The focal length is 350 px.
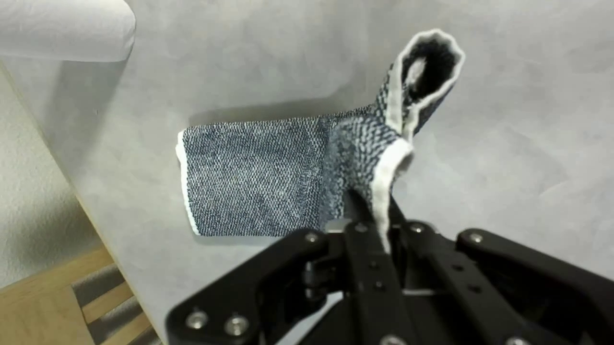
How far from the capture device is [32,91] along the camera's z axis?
45.5cm

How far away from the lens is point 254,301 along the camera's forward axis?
91 millimetres

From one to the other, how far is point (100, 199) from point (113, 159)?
62 mm

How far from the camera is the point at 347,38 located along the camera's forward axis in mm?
369

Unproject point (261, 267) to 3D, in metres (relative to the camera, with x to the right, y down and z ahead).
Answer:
(-0.013, 0.027, 0.104)

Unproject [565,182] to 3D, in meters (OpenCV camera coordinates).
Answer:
(0.266, 0.009, 0.363)

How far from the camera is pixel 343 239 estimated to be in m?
0.13

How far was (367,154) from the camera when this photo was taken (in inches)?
5.86

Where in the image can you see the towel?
(259, 178)

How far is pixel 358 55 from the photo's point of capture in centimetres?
37.1

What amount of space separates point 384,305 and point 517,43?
1.174 ft

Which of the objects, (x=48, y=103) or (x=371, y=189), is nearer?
(x=371, y=189)

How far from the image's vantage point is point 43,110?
45.8 centimetres

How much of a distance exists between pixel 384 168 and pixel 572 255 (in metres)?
0.36

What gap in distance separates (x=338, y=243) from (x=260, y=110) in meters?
0.30

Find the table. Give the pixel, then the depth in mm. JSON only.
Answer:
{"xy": [527, 120], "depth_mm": 356}

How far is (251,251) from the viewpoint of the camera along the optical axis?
1.479 feet

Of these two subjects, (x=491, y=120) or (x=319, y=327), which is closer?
(x=319, y=327)

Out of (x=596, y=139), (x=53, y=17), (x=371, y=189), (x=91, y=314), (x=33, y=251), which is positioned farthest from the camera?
(x=33, y=251)
